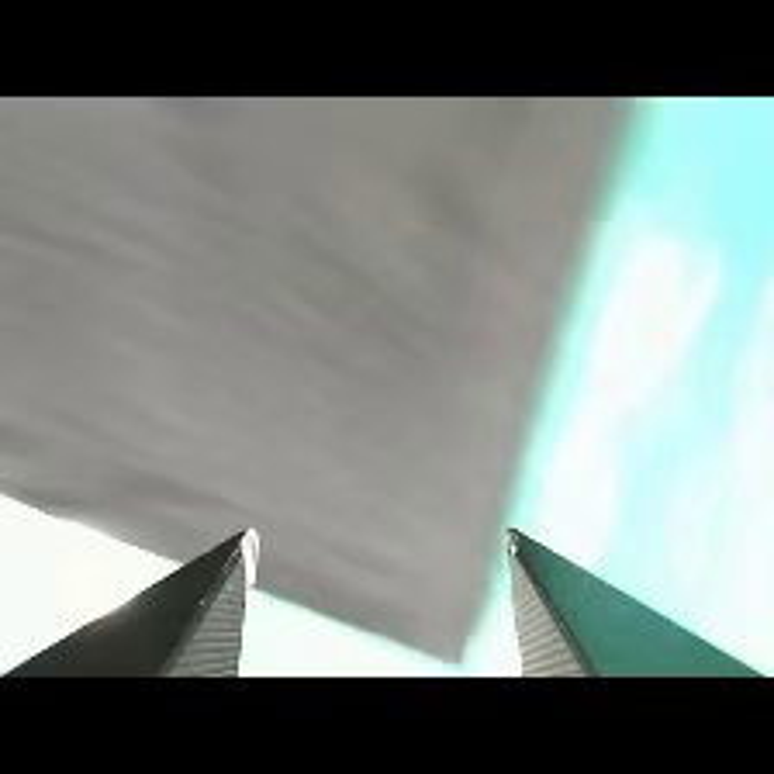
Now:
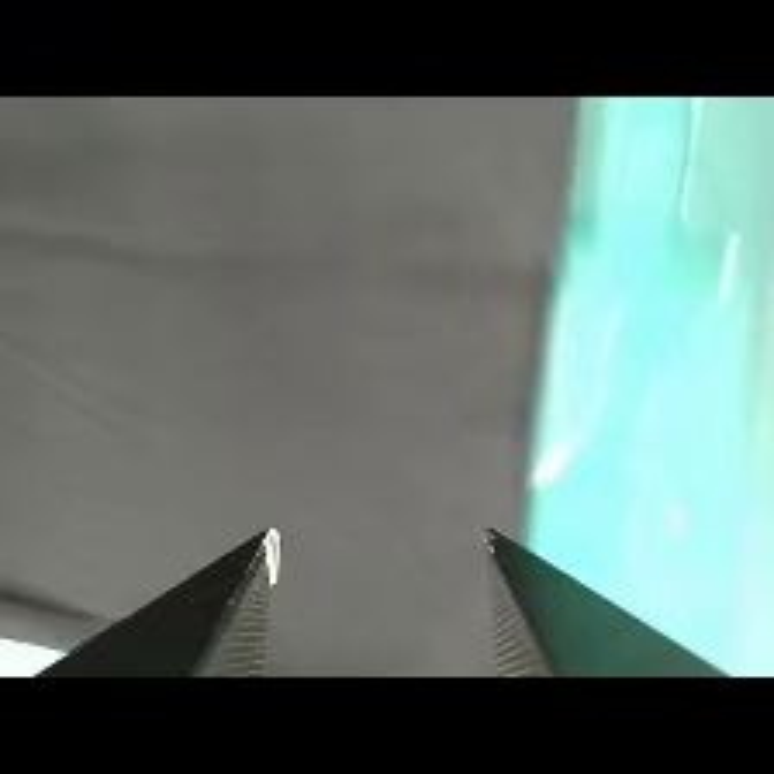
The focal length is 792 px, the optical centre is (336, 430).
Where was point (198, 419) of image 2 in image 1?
[187, 321]
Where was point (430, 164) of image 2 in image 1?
out of view
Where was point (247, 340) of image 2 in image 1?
[223, 220]
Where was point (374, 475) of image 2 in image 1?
[396, 371]
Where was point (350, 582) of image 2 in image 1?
[384, 496]
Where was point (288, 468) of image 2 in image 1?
[295, 370]
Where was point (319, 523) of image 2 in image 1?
[340, 432]
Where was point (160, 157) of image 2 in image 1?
out of view
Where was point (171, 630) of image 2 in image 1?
on the gripper
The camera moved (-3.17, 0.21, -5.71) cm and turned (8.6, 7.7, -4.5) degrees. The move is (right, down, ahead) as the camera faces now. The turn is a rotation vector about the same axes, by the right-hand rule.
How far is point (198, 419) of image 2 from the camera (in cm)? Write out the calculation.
Match in image 1: (187, 321)
Lens distortion: small
With the camera's turn undone = (187, 321) rotated by (-8.6, -7.7, 4.5) degrees = (80, 423)
Disparity in x = 80 - 198 = -118 px
Pixels from centre = 80 - 336 = -256 px
Depth = (focal length * move right - pixels from centre * move ahead) / disparity = (792 * (-3.17) - (-256) * (-5.71)) / (-118) = (-2510.64 - 1461.76) / (-118) = -3972.4 / (-118) = 33.7 cm
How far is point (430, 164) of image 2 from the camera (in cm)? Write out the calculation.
Match in image 1: out of view, so can't triangulate
Depth by eye ~ 27.3 cm
